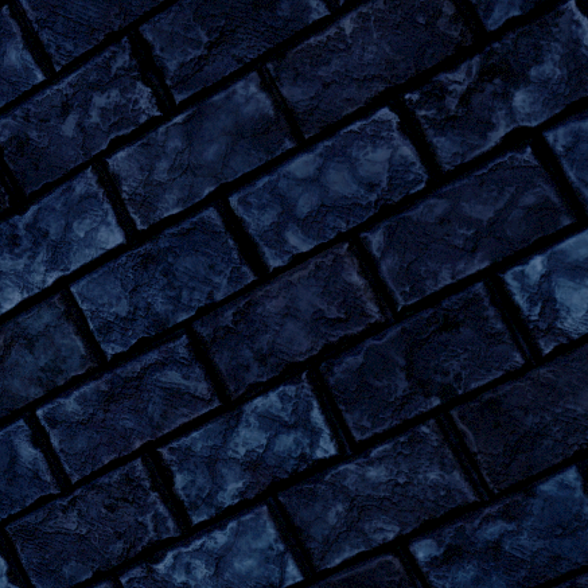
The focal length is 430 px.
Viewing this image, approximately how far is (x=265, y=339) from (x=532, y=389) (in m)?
0.51

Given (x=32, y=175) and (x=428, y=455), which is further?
(x=32, y=175)

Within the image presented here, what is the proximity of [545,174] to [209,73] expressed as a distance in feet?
2.17

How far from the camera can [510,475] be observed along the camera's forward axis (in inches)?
29.4

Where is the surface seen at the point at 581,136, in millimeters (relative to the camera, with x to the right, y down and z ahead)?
(516, -280, 738)

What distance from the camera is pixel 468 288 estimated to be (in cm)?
77

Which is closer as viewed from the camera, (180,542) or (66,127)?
(180,542)

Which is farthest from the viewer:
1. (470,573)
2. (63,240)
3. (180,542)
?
(63,240)

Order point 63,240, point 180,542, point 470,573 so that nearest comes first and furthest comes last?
point 470,573 → point 180,542 → point 63,240

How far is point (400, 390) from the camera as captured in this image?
0.79m

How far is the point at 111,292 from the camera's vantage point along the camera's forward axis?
35.7 inches

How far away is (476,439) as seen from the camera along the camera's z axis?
2.49 ft

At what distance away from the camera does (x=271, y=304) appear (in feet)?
2.76

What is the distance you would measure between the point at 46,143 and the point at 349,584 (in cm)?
106

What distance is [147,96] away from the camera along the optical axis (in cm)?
90

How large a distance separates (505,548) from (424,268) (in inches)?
21.4

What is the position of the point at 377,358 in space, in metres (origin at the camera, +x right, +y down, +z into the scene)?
(0.16, 0.12, 0.80)

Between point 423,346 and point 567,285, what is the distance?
28 centimetres

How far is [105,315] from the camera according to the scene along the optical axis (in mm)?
909

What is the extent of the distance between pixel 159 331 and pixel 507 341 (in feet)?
2.20

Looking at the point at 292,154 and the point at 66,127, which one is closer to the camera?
the point at 292,154

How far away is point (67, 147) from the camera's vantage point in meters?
0.93

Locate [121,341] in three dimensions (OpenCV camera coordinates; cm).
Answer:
(-34, 10, 90)
